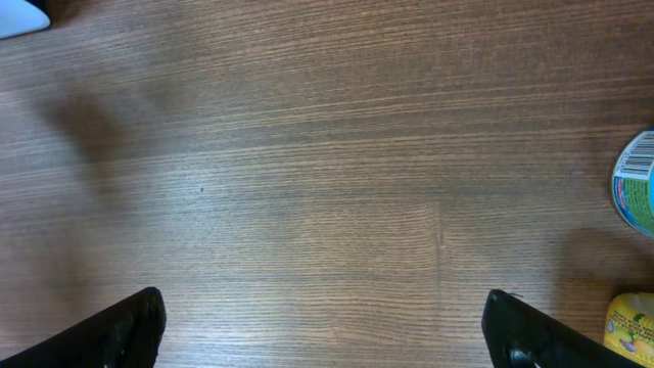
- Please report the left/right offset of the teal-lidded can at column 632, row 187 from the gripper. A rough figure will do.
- 17 centimeters right
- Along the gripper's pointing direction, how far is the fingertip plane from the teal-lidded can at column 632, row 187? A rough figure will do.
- 10 centimeters
